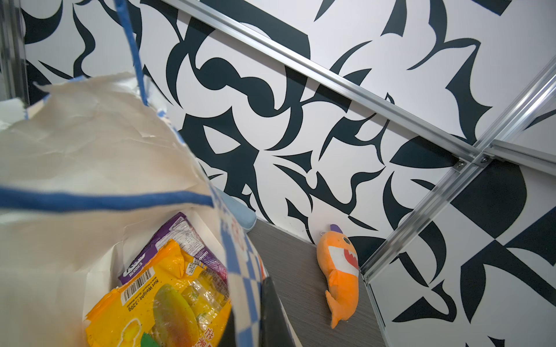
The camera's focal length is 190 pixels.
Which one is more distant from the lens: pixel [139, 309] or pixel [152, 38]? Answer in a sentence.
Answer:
My answer is pixel [152, 38].
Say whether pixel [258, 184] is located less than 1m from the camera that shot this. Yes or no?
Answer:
Yes.
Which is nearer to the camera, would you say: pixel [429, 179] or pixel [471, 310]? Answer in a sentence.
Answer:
The nearer one is pixel [471, 310].
